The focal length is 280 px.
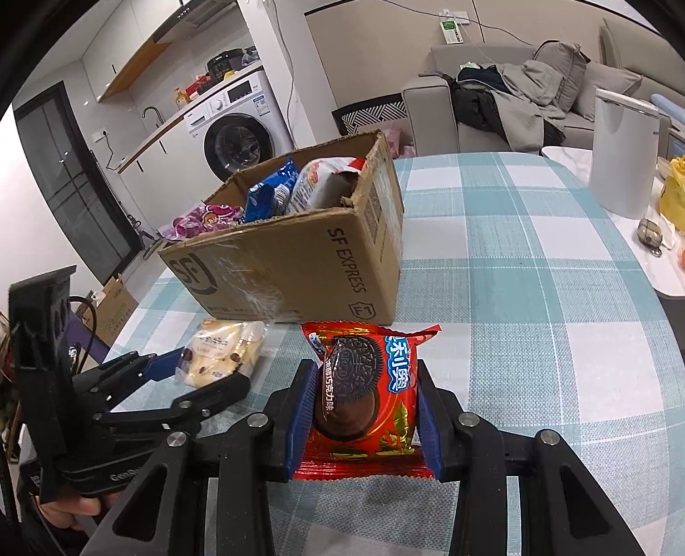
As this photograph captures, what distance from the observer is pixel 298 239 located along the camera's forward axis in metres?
0.16

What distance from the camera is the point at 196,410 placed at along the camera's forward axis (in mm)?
120

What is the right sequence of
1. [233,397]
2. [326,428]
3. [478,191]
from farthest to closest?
[478,191], [233,397], [326,428]

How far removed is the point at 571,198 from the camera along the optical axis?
9.76 inches

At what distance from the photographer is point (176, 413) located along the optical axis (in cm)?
11.2

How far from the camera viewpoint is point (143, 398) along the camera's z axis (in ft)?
0.77

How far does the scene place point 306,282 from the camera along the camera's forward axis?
188mm

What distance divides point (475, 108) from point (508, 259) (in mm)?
961

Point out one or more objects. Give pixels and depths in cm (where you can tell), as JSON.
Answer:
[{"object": "box", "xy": [303, 267], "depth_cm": 17.9}, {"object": "red Oreo packet", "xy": [365, 385], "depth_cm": 9.6}, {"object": "sofa", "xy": [432, 110], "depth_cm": 90.7}, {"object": "white kettle", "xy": [623, 154]}, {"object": "round table", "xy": [530, 304], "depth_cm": 17.5}]

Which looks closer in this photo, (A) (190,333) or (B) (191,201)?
(A) (190,333)

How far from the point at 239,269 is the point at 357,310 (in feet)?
0.30

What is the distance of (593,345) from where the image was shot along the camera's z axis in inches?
5.10

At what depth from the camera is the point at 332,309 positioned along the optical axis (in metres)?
0.20

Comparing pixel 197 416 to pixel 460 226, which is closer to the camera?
pixel 197 416

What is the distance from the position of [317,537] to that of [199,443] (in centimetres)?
10.7

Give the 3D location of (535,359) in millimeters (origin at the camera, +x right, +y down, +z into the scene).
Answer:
(125, 51, 144)

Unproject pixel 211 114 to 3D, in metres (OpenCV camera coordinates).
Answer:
(-0.769, -0.956, 1.282)

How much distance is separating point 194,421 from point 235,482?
9.0cm
